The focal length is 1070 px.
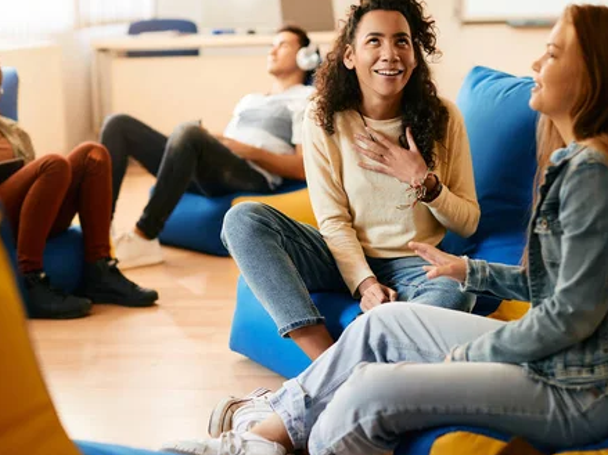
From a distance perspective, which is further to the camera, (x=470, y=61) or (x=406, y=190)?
(x=470, y=61)

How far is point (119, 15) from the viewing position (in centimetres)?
751

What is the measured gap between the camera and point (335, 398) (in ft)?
6.37

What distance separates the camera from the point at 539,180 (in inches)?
78.3

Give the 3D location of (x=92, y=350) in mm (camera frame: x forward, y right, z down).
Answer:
(3199, -636, 370)

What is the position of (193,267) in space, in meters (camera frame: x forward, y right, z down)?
(4.27, -0.44, 0.16)

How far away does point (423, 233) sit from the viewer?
2.68 m

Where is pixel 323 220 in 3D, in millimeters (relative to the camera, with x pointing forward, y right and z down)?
(2689, 49, -17)

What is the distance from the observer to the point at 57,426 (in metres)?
1.32

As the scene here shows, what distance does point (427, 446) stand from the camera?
1.87 meters

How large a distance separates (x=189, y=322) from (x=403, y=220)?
1.09 m

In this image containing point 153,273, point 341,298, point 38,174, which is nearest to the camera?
point 341,298

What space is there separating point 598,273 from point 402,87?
3.63ft

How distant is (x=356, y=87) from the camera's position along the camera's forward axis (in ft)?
9.11

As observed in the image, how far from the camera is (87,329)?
3422 mm

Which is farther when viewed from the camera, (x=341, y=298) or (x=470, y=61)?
(x=470, y=61)

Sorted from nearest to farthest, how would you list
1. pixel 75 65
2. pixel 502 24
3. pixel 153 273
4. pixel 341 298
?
pixel 341 298, pixel 153 273, pixel 75 65, pixel 502 24

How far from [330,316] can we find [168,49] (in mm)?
4651

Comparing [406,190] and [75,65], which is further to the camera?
[75,65]

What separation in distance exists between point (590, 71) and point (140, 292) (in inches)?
87.1

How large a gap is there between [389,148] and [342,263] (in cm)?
31

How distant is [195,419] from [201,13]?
19.5 ft

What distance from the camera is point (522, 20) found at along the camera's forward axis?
810 cm
